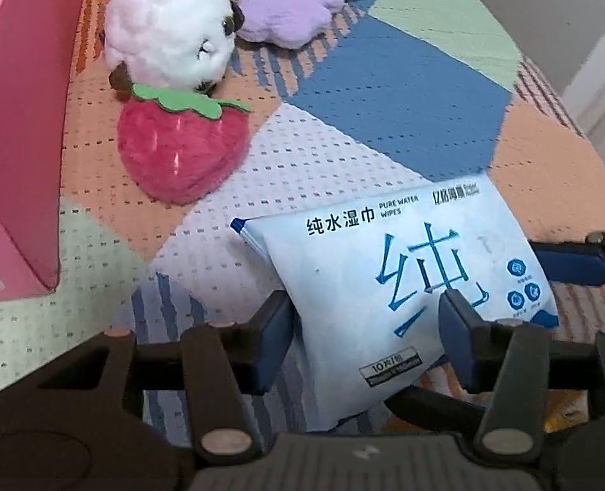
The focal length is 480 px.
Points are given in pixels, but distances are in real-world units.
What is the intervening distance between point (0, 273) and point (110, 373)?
0.11 meters

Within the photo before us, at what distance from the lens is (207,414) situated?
0.07 m

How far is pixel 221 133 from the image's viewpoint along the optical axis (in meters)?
0.21

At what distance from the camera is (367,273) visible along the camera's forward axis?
0.17 m

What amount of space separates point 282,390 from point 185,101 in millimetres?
133

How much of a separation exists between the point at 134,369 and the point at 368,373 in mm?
90

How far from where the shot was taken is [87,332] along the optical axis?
0.616ft

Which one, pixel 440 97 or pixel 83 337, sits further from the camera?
pixel 440 97

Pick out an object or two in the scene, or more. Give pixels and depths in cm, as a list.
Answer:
- white panda-like plush (172,27): 20.4 cm
- pink box (5,154): 13.6 cm
- red strawberry plush (179,149): 19.9 cm
- patchwork tablecloth (410,77): 29.5 cm

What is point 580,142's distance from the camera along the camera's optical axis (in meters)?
0.30

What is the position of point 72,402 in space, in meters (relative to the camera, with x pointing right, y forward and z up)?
(-0.039, 0.070, -0.027)

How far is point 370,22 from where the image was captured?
32.1 cm

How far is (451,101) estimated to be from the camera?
290mm

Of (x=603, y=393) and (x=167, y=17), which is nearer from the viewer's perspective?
(x=603, y=393)

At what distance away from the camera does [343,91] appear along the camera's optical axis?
0.28m

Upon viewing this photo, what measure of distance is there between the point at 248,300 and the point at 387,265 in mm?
67

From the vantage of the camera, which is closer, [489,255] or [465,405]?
[465,405]

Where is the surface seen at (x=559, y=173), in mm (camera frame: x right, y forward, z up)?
(166, 276, 44)
